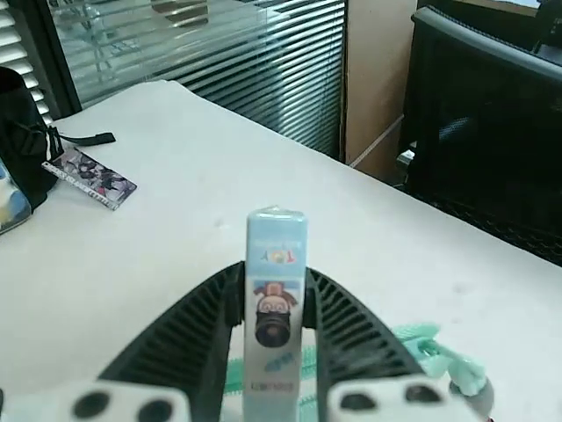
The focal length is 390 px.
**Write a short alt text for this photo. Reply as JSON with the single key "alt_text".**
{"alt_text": "A gripper's view of a slim, pale packet with a cartoon figure, held upright above a white table near window blinds."}

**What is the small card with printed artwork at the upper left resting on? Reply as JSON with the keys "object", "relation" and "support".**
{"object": "small printed card", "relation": "on", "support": "white table"}

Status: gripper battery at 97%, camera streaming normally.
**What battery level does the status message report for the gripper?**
97%

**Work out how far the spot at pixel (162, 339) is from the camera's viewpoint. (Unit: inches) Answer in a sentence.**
The spot at pixel (162, 339) appears at a camera distance of 3.8 in.

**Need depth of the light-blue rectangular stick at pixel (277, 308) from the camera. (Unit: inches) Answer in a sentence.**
Looking through the camera, the light-blue rectangular stick at pixel (277, 308) is about 5.0 in away.

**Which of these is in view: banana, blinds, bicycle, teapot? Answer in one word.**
Blinds

